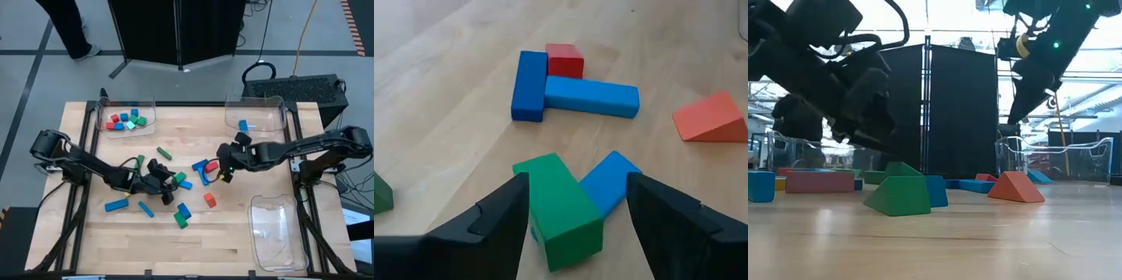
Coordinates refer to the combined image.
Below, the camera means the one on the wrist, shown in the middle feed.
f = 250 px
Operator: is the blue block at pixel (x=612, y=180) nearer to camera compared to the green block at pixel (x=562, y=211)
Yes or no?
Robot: No.
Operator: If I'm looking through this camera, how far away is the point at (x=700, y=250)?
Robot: 6.0 cm.
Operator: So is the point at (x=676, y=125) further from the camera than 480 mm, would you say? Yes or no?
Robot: No.
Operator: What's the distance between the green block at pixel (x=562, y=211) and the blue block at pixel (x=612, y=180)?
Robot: 4.8 cm.
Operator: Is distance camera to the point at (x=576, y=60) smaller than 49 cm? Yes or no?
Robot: Yes.
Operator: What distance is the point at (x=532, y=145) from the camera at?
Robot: 18.5 cm.
